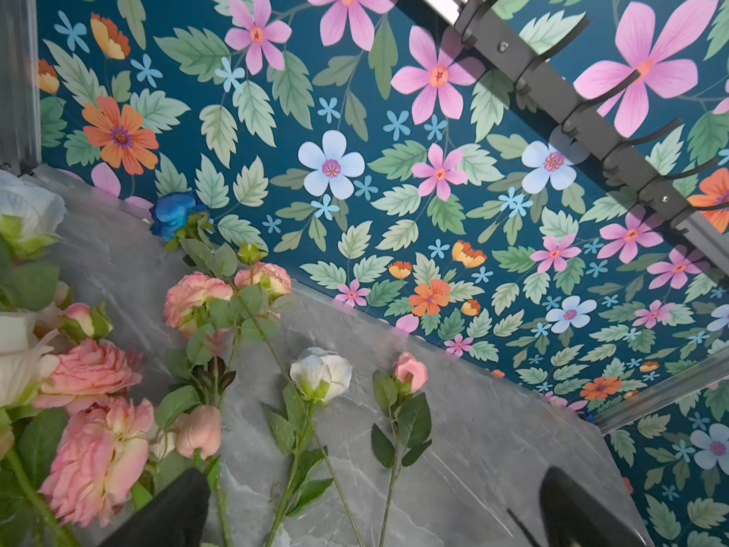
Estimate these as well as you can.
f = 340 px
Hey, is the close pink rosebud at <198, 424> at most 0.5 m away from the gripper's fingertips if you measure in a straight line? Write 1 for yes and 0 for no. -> 1
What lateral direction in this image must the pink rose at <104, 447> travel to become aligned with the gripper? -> Right.
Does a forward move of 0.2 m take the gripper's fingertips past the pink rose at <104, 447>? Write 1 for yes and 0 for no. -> 1
